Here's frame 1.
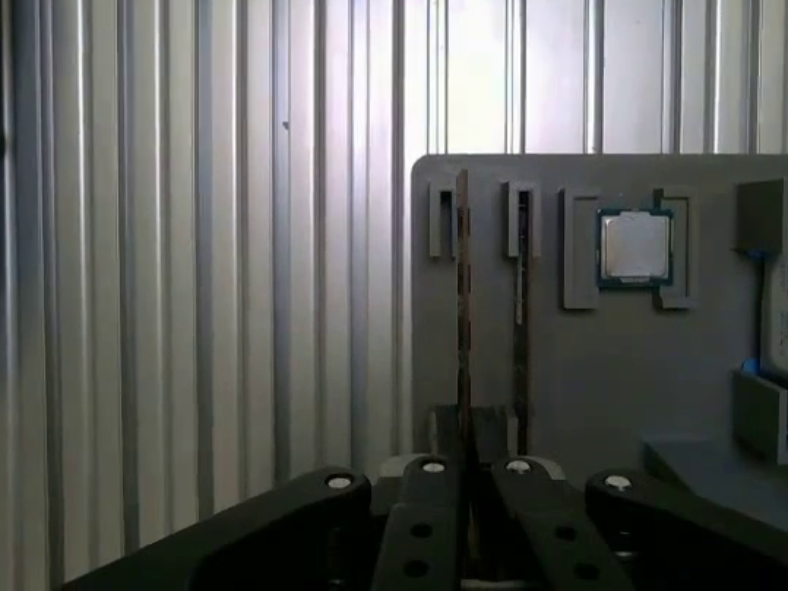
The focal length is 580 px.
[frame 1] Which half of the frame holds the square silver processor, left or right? right
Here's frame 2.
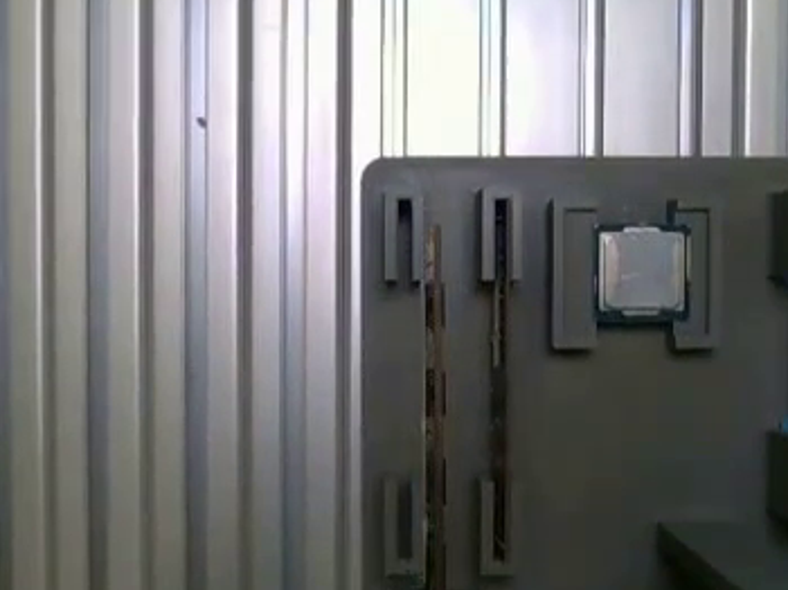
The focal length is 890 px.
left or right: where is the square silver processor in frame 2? right
